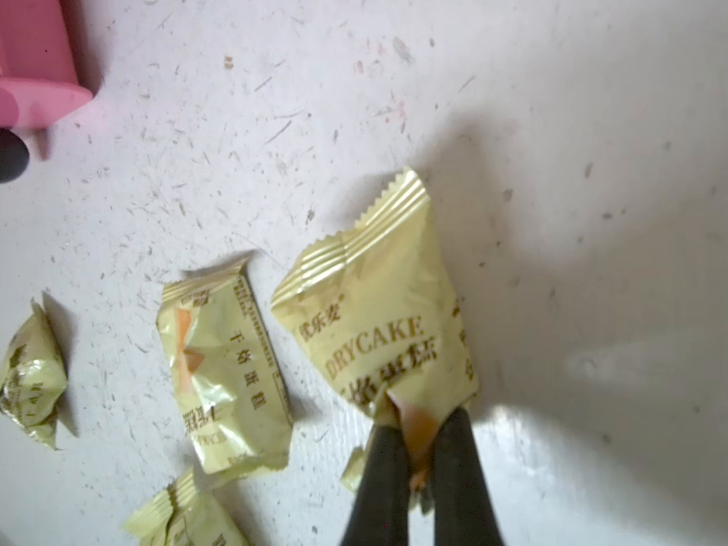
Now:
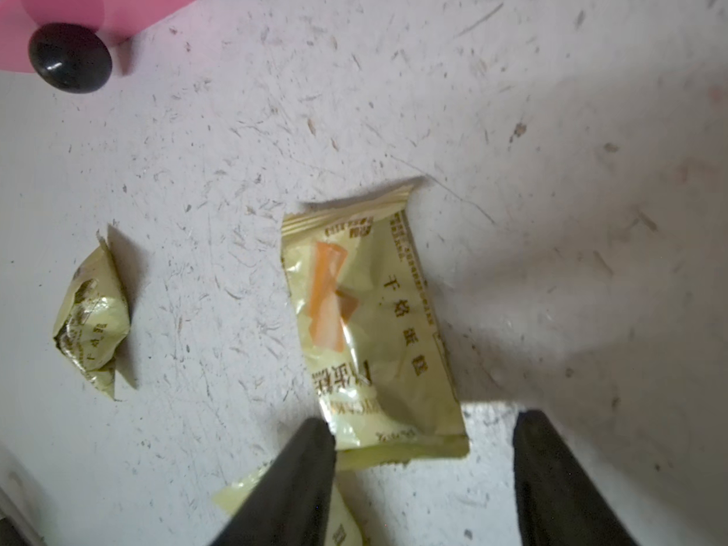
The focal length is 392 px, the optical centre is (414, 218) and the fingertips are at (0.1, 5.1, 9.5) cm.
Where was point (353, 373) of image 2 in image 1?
[206, 413]
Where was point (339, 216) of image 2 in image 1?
[194, 286]
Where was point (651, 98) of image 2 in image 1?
[380, 195]
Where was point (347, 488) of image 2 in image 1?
[234, 504]
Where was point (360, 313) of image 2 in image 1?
[205, 365]
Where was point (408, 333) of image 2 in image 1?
[249, 376]
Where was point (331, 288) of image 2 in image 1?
[182, 348]
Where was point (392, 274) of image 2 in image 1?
[237, 330]
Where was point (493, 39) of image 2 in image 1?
[288, 146]
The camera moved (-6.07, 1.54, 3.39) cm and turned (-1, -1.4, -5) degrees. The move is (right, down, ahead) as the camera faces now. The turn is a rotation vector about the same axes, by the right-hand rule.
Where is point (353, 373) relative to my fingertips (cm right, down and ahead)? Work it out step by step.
Same point in image 1: (206, 413)
Lens distortion: small
Without the rotation = (206, 413) rotated by (1, 1.4, 5) degrees = (204, 384)
Parallax in x = 204 − 353 = -149 px
Pixels from centre = 204 − 414 = -210 px
Depth = (focal length × move right − pixels from centre × move ahead) / parallax = (392 × (-6.07) − (-210) × 3.39) / (-149) = (-2379.44 − (-711.9)) / (-149) = -1667.54 / (-149) = 11.2 cm
Right of the camera ≈ -1.7 cm
Down from the camera ≈ 4.1 cm
From the fingertips = (right, down, depth) − fingertips = (-1.7, 4.1, 11.2) − (0.1, 5.1, 9.5) = (-1.8, -1.0, 1.7) cm
Between the fingers? no
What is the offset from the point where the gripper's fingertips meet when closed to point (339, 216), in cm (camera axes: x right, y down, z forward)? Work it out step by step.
Same point in image 1: (194, 286)
Lens distortion: small
Without the rotation = (194, 286) rotated by (1, 1.4, 5) degrees = (202, 259)
Parallax in x = 202 − 339 = -137 px
Pixels from centre = 202 − 414 = -212 px
Depth = (focal length × move right − pixels from centre × move ahead) / parallax = (392 × (-6.07) − (-212) × 3.39) / (-137) = (-2379.44 − (-718.68)) / (-137) = -1660.76 / (-137) = 12.1 cm
Right of the camera = (x − centre x) × depth / focal length = (339 − 414) × 12.1 / 392 = -2.3 cm
Down from the camera = (y − centre y) × depth / focal length = (216 − 218) × 12.1 / 392 = -0.1 cm
From the fingertips = (right, down, depth) − fingertips = (-2.3, -0.1, 12.1) − (0.1, 5.1, 9.5) = (-2.4, -5.2, 2.6) cm
Between the fingers? no
